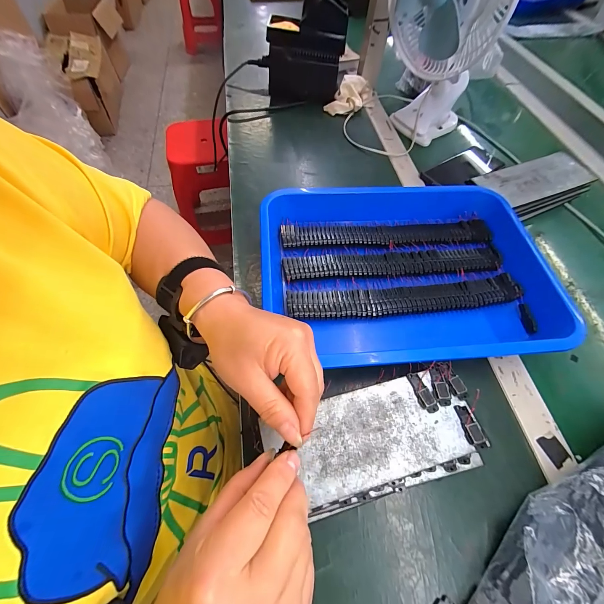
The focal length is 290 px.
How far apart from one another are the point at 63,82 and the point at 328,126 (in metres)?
2.069

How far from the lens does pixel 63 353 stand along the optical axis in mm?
183

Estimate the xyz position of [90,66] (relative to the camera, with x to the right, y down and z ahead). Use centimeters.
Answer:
(-134.3, -149.5, 181.2)

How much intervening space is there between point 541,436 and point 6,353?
45.9 centimetres

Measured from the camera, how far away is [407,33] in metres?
0.500

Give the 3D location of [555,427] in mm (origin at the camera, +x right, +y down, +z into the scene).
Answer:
(275, 136, 309)

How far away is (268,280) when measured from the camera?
34.6 centimetres

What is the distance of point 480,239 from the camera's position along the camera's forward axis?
1.386 feet

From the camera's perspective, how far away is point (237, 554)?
14.0 centimetres

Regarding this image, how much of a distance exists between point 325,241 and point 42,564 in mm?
383

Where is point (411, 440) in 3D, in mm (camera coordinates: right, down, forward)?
(100, 126, 261)

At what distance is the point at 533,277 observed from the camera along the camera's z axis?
1.209 feet

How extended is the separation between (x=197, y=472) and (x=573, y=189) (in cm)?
68.5

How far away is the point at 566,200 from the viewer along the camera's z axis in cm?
49.4

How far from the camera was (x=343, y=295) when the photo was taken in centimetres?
36.1

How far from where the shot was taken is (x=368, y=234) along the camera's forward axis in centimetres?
41.7

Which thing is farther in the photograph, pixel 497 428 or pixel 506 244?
pixel 506 244

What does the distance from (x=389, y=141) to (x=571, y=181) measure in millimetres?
312

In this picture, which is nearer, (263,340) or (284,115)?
(263,340)

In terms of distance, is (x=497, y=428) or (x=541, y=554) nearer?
(x=541, y=554)

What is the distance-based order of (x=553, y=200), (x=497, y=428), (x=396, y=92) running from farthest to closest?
(x=396, y=92), (x=553, y=200), (x=497, y=428)

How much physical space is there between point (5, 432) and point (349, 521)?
262 millimetres

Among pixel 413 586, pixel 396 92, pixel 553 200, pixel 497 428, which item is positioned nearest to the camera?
pixel 413 586
